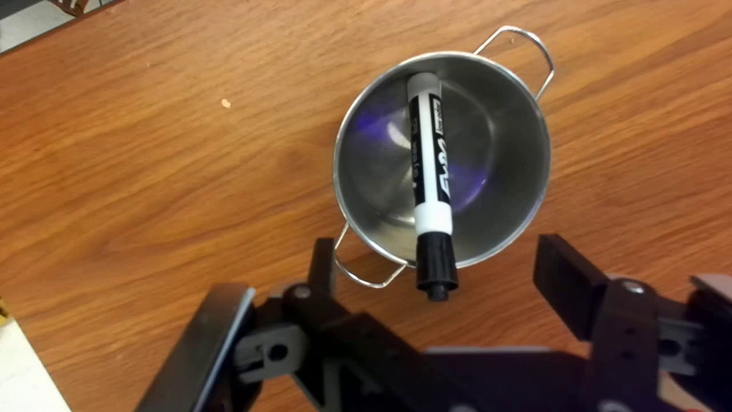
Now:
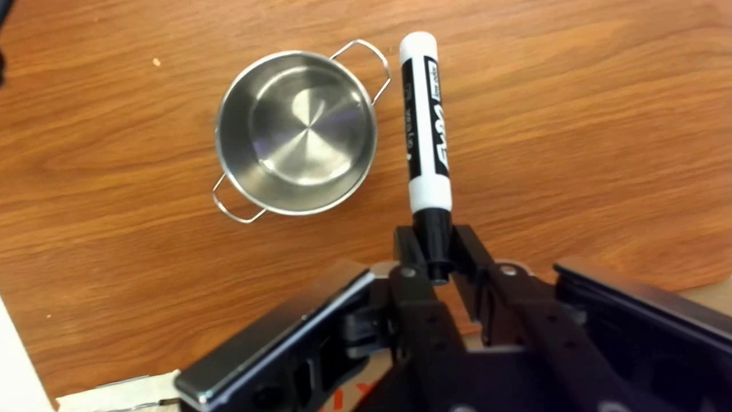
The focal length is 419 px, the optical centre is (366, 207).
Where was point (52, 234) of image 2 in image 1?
[124, 329]
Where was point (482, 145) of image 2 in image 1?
[639, 139]
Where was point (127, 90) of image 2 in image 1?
[194, 143]
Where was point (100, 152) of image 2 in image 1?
[170, 222]
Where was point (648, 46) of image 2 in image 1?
out of view
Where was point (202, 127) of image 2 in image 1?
[289, 174]
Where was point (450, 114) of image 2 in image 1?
[594, 108]
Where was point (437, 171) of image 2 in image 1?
moved
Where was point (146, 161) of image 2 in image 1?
[226, 224]
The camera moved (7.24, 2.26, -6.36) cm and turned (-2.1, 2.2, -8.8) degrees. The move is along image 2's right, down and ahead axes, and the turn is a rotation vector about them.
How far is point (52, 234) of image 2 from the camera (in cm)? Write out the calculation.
Same point in image 1: (124, 329)
Lens distortion: small
Without the rotation = (124, 329) rotated by (2.1, -2.2, 8.8) degrees = (89, 275)
Disparity in y = 275 - 234 = 41 px
Pixels from centre = 275 - 207 = 68 px
Depth = (focal length * move down - pixels from centre * move ahead) / disparity = (419 * 2.26 - 68 * (-6.36)) / 41 = (946.94 - (-432.48)) / 41 = 1379.42 / 41 = 33.6 cm
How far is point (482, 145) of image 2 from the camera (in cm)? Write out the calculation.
Same point in image 1: (639, 139)
Lens distortion: small
Without the rotation = (639, 139) rotated by (2.1, -2.2, 8.8) degrees = (626, 166)
Disparity in x = 626 - 482 = 144 px
Pixels from centre = 626 - 366 = 260 px
Depth = (focal length * move right - pixels from centre * move ahead) / disparity = (419 * 7.24 - 260 * (-6.36)) / 144 = (3033.56 - (-1653.6)) / 144 = 4687.16 / 144 = 32.5 cm
